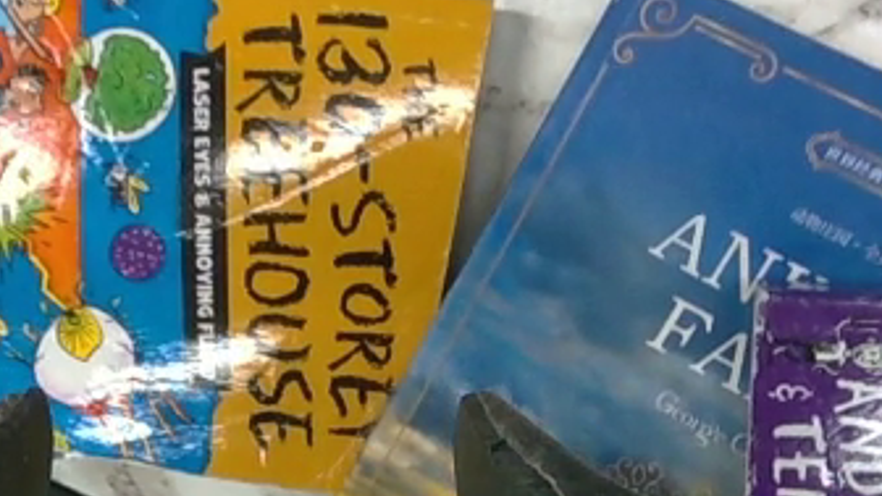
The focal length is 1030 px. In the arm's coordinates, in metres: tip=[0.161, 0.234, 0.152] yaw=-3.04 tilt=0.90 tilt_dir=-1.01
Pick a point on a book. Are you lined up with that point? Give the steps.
Book: pixel (137, 185)
Spot straight below the gripper: (502, 324)
Offset right in the picture ≈ -0.085 m
Offset up in the picture ≈ 0.035 m
Picture right, in the arm's axes = (cos(yaw), sin(yaw)) = (cos(-3.04), sin(-3.04)) = (-0.995, -0.101)
Picture up, in the arm's axes = (-sin(yaw), cos(yaw)) = (0.101, -0.995)
Move = offset right × picture right + offset up × picture up = -0.085 × (-0.995, -0.101) + 0.035 × (0.101, -0.995) = (0.088, -0.026) m
Target = tip + move = (0.161, 0.234) + (0.088, -0.026) = (0.249, 0.208) m
Length of the move = √(0.088² + (-0.026)²) = 0.092 m
Lined up (within 0.02 m)? 0.092 ≥ 0.02, so no
